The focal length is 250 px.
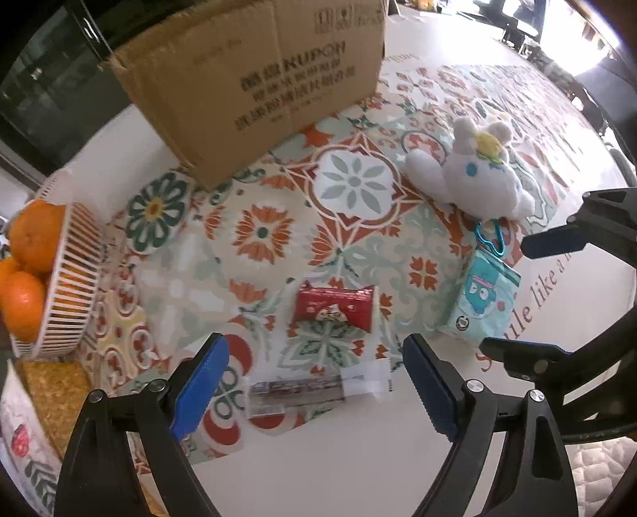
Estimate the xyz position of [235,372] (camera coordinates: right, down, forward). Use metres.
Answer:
(-0.063, 0.079, 0.173)

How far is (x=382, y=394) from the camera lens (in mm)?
149

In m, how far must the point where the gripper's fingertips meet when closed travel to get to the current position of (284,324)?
0.055

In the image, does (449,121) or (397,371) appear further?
(449,121)

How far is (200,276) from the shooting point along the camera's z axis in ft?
0.637

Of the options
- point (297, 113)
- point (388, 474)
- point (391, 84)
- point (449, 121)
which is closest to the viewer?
point (388, 474)

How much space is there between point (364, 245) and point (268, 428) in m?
0.165

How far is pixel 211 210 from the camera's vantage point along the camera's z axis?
209 millimetres

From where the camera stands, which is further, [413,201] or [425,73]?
[425,73]

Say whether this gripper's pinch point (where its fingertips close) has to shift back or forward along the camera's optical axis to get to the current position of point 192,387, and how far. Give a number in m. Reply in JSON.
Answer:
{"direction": "back", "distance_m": 0.057}

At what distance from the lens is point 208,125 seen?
0.146 m

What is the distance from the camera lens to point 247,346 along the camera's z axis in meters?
0.177

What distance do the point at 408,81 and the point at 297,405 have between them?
1.311ft

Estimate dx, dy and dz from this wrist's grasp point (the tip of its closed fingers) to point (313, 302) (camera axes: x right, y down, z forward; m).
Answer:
(-0.001, -0.013, 0.035)

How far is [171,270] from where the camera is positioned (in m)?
0.198

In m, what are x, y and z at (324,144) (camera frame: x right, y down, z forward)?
(0.008, -0.125, 0.220)

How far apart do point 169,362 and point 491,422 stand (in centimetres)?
22.5

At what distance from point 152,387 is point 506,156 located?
280 mm

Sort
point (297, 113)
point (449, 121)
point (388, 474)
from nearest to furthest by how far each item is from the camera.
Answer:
point (388, 474) → point (297, 113) → point (449, 121)

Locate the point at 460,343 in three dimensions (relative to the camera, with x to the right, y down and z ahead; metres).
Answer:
(0.117, 0.059, 0.167)

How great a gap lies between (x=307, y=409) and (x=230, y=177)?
0.216 meters

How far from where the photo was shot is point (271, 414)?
0.499ft

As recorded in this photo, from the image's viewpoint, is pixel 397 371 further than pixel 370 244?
No

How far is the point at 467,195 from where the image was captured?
6.45 inches

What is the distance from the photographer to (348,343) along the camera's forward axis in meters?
0.174

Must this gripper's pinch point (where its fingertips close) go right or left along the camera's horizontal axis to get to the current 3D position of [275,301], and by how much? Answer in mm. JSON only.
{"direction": "left", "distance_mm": 31}

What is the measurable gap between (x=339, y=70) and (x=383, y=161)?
102 mm
